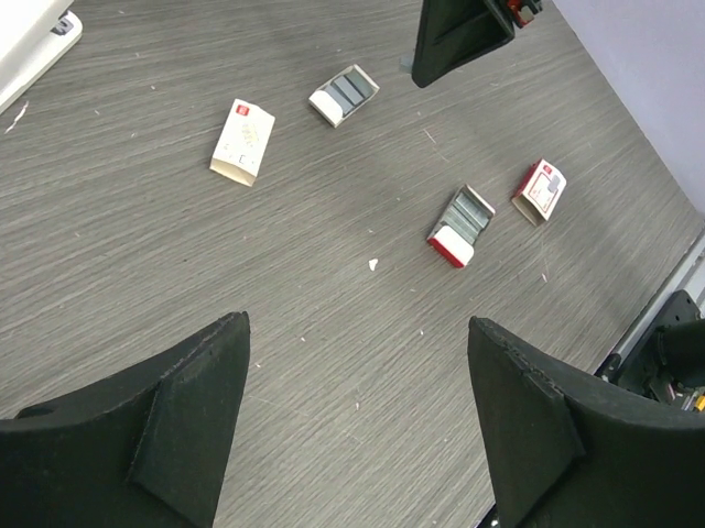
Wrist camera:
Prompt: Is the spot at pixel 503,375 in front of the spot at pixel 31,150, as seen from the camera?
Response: Yes.

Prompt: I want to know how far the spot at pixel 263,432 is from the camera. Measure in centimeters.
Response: ~28.0 cm.

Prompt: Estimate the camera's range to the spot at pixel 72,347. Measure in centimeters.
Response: ~25.3 cm.

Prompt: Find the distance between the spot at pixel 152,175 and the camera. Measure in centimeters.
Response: ~30.6 cm.

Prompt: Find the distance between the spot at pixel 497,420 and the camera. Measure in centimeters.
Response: ~11.4 cm.

